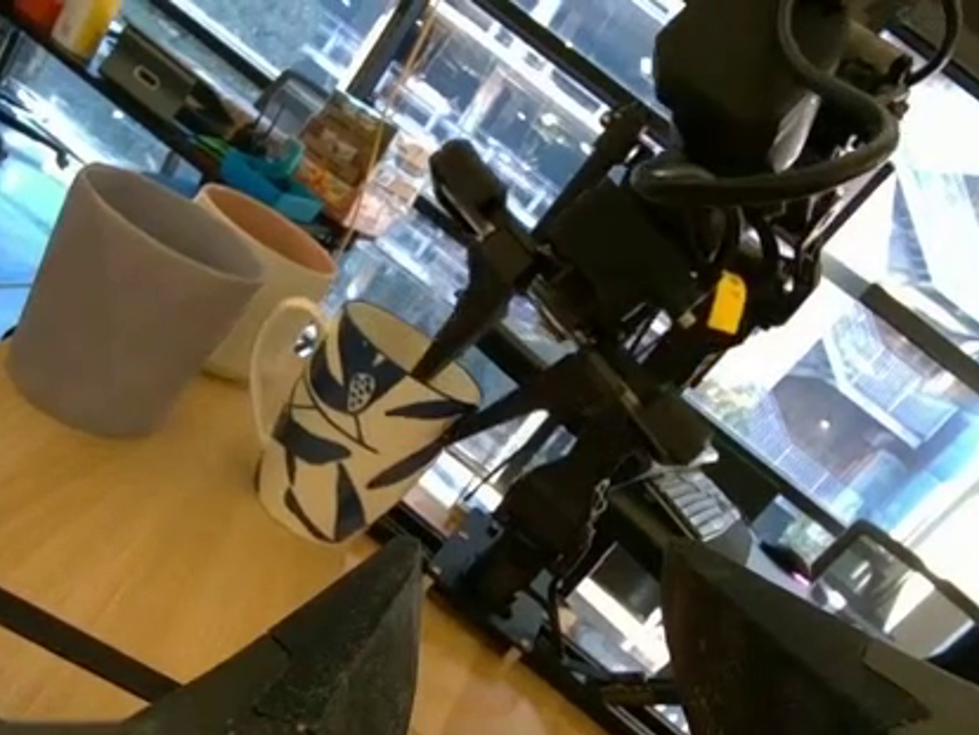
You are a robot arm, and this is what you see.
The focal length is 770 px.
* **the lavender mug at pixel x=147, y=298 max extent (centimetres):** 11.8
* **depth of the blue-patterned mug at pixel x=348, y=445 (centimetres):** 36.2
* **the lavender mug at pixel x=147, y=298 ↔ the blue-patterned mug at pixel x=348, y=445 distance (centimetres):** 10.8
